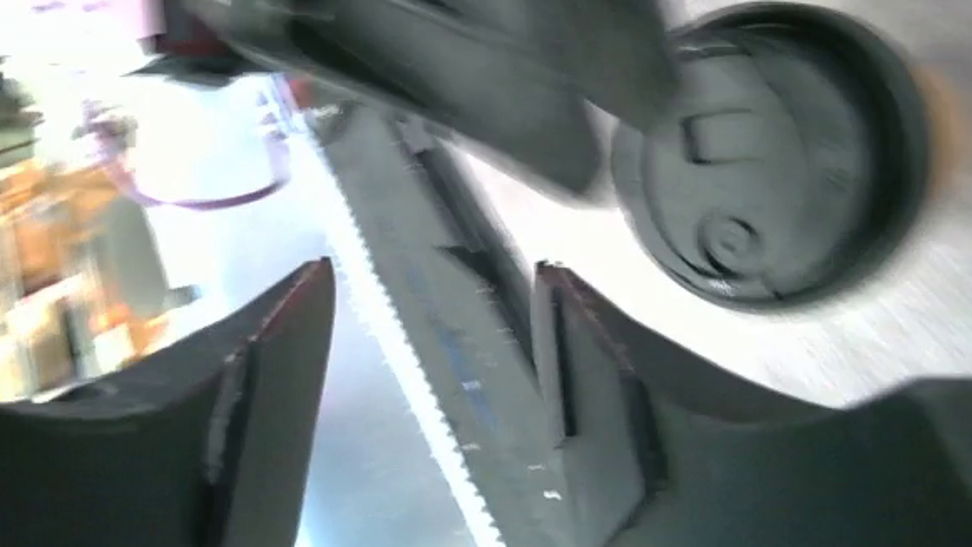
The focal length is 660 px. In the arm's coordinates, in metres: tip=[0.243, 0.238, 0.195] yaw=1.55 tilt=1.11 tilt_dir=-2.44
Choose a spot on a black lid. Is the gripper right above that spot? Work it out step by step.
Black lid: pixel (775, 183)
Going straight down, the gripper lands at: (652, 239)
Offset right in the picture ~ 0.036 m
Offset up in the picture ~ 0.021 m
Picture right, in the arm's axes = (cos(yaw), sin(yaw)) = (cos(1.55), sin(1.55)) = (0.021, 1.000)
Picture up, in the arm's axes = (-sin(yaw), cos(yaw)) = (-1.000, 0.021)
Move = offset right * picture right + offset up * picture up = 0.036 * (0.021, 1.000) + 0.021 * (-1.000, 0.021) = (-0.020, 0.036) m
Goal = tip + move = (0.243, 0.238) + (-0.020, 0.036) = (0.223, 0.274) m
Distance to move = sqrt((-0.020)**2 + 0.036**2) = 0.041 m
Lined up (within 0.02 m)? 0.041 >= 0.02, so no
